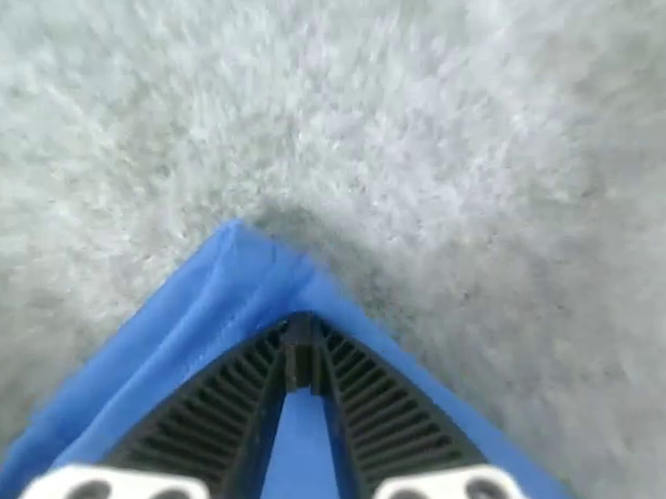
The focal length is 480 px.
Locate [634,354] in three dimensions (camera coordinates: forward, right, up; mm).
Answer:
(149, 94, -33)

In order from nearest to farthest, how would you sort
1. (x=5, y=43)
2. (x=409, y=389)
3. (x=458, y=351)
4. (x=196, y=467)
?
1. (x=196, y=467)
2. (x=409, y=389)
3. (x=5, y=43)
4. (x=458, y=351)

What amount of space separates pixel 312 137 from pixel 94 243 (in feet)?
0.217

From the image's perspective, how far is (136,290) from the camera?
138 millimetres

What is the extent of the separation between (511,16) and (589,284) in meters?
0.079

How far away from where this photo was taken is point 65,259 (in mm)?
135

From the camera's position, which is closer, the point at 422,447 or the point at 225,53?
the point at 422,447

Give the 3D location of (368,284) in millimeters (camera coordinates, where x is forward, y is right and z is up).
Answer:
(140, 10, -10)

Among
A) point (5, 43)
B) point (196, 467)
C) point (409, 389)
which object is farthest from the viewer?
point (5, 43)

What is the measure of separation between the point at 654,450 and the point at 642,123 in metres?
0.107

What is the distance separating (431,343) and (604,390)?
0.193 ft

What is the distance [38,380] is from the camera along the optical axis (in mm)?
144

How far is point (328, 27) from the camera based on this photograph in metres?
0.121

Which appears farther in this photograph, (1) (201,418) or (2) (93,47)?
(2) (93,47)

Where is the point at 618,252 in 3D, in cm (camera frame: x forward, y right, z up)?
(14.0, 8.3, -0.1)

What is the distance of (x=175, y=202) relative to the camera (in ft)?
0.431

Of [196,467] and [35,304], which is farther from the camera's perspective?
[35,304]

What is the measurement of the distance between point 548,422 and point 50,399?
0.504ft

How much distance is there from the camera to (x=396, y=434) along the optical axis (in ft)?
0.286

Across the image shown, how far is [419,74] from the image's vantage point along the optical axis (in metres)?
0.125

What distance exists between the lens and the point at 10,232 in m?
0.132

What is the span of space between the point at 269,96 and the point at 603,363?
0.128 metres

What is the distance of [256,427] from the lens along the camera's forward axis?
9.2cm
